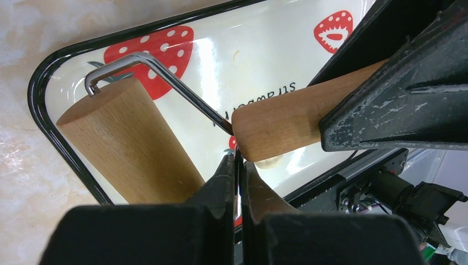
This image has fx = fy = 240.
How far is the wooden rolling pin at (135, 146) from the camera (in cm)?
10.5
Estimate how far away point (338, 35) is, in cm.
28.1
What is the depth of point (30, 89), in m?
0.155
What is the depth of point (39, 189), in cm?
19.8
